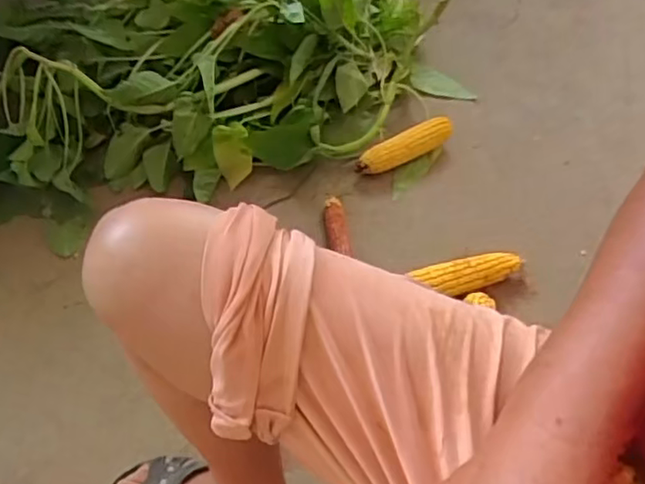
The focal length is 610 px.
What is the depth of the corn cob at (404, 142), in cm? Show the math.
Endpoints: (357, 169), (452, 123)
Real size ≈ 17.7 cm
Apparent size = √((452 - 357)² + (169 - 123)²) = 106 px
Depth = focal length · real size / apparent size = 610 · 17.7 / 106 = 101.9 cm
